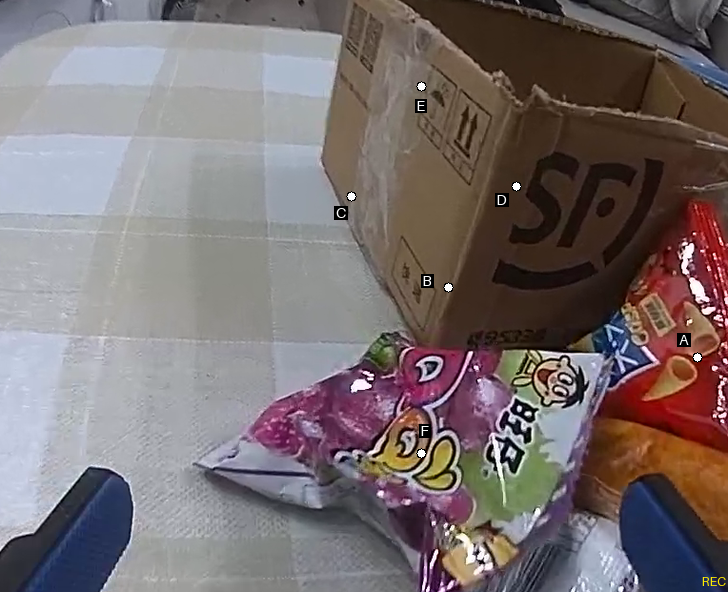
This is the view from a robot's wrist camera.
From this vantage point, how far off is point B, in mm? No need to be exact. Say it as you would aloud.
two hundred thirty millimetres

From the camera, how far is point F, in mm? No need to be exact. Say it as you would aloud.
one hundred eighty-one millimetres

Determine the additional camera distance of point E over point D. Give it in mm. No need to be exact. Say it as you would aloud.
thirty-six millimetres

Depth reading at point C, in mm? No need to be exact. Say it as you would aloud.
three hundred twenty-eight millimetres

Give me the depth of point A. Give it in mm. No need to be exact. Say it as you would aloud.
one hundred ninety-one millimetres

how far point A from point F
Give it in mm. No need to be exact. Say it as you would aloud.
one hundred nine millimetres

